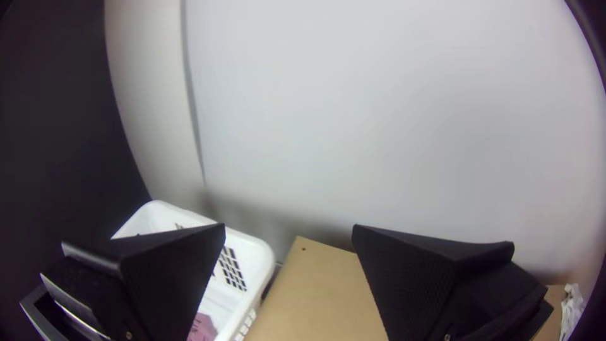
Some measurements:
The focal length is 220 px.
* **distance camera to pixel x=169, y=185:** 882 millimeters.
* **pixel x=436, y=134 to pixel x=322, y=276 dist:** 339 millimeters.
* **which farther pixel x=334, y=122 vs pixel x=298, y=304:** Pixel x=334, y=122.
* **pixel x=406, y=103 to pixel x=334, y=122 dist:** 146 millimeters.
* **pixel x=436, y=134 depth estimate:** 329 millimeters.
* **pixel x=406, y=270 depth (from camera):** 61 millimeters.
